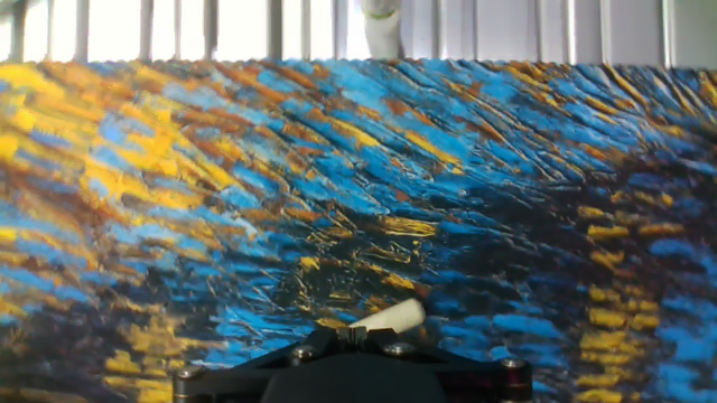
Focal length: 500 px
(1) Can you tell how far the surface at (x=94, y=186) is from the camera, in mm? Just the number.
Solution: 292
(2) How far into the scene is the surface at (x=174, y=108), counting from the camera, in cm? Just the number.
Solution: 29.8
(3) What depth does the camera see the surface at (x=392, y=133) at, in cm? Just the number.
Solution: 30.5
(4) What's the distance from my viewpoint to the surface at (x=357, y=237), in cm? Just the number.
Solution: 30.0
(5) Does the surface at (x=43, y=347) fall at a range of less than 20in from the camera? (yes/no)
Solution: Yes
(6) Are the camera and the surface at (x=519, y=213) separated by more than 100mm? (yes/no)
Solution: Yes
